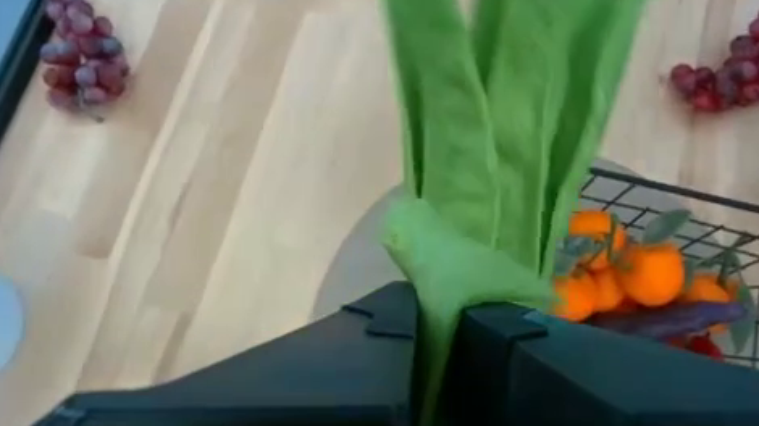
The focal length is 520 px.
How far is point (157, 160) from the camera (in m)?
0.487
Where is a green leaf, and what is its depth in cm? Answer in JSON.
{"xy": [669, 223], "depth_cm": 35.4}
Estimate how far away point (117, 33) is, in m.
0.520
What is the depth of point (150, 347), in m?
0.446
